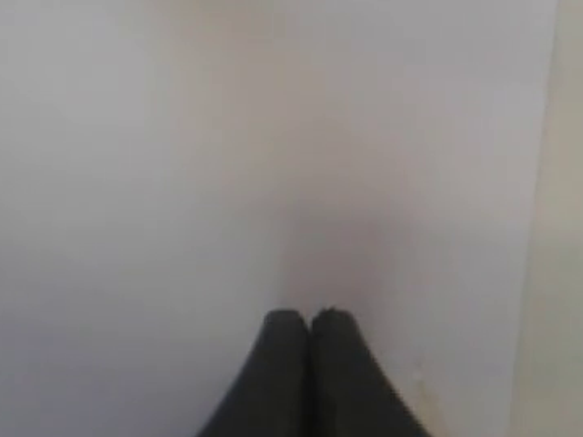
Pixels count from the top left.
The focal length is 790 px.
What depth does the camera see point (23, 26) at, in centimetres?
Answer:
14.7 centimeters from the camera.
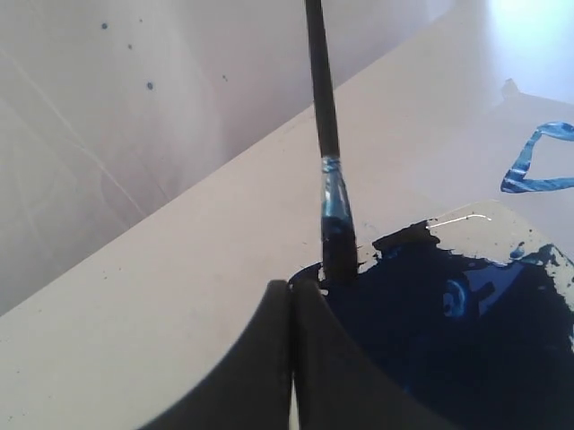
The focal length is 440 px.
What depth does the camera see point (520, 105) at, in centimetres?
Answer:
58.1 centimeters from the camera.
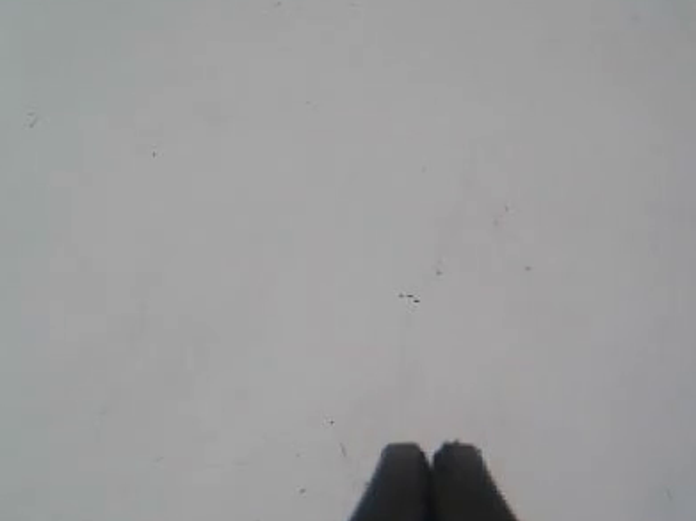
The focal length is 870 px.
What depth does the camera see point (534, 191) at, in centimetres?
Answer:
35.9 centimeters from the camera.
